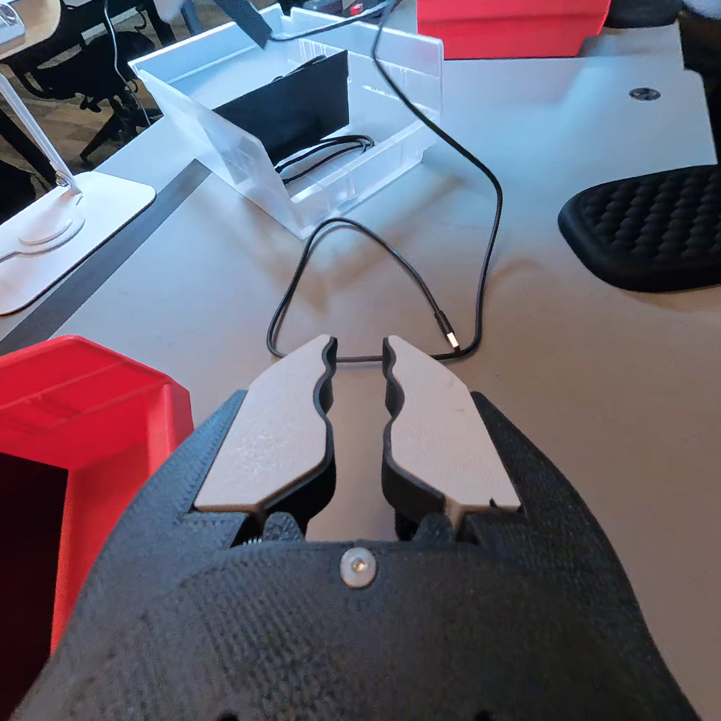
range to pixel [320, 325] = 0.268 metres.
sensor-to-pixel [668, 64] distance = 0.442 metres.
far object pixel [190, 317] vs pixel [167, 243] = Pixel [167, 243].
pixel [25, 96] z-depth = 2.562 metres.
